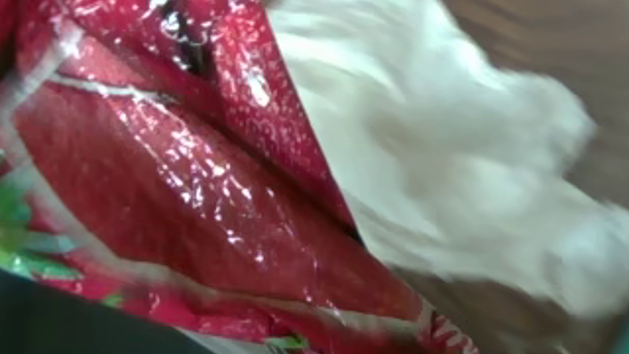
What margin of depth does point (539, 305) have over point (622, 248) (centimeters)? Just the number. 3.5
For the log: distance between point (622, 248) and point (539, 305) (centimeters)? Just the number. 4.6
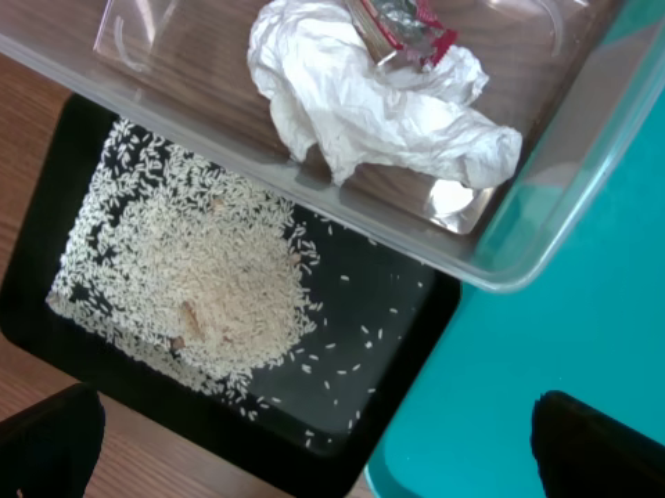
What margin of depth does point (172, 332) have over point (54, 62) (centimeters)? Just the number. 11.0
For the log: distance between point (457, 90) and point (254, 190) (centimeters)? Just the number. 14.5
